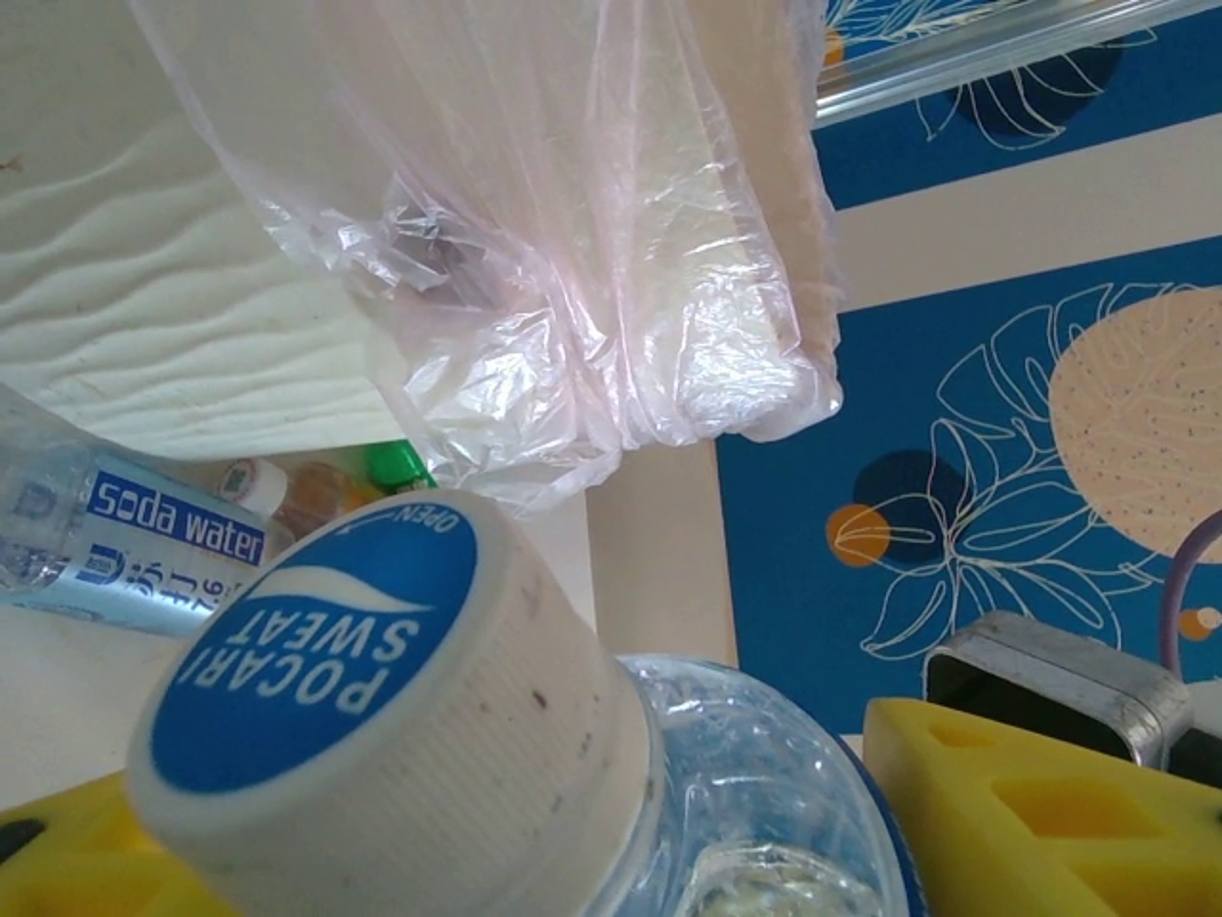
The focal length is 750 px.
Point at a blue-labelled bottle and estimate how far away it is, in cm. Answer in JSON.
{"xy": [107, 543], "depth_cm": 26.2}
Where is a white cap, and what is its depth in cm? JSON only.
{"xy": [252, 482], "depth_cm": 34.6}
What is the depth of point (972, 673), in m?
0.15
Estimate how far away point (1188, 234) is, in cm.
65.6
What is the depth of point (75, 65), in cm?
17.0
